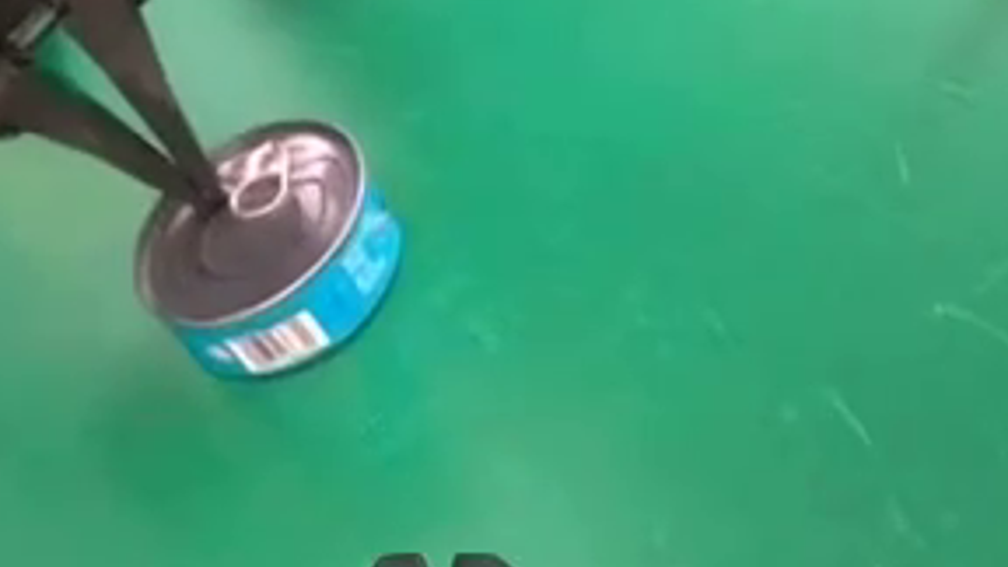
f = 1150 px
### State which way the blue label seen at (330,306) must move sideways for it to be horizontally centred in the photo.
right

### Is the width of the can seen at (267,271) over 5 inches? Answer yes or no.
no

